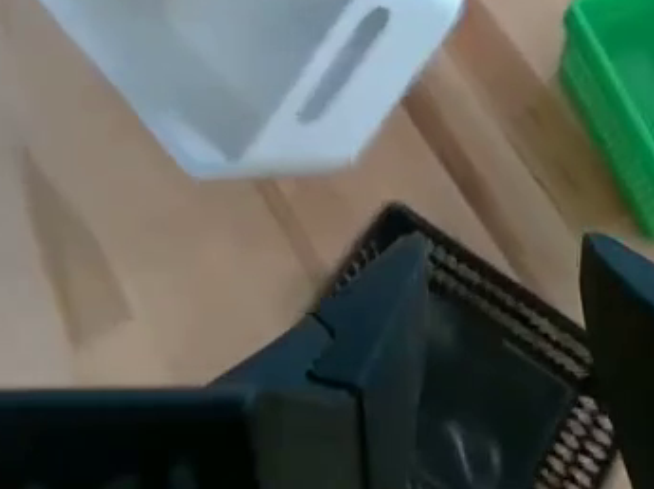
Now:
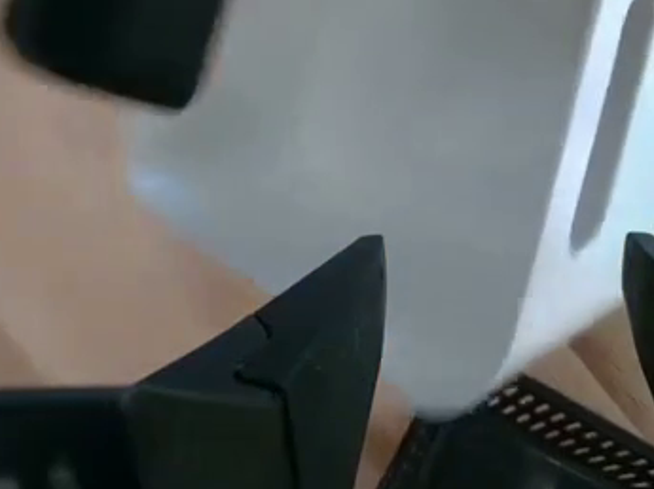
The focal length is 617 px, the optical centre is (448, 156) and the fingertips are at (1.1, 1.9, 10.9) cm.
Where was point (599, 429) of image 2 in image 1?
[491, 279]
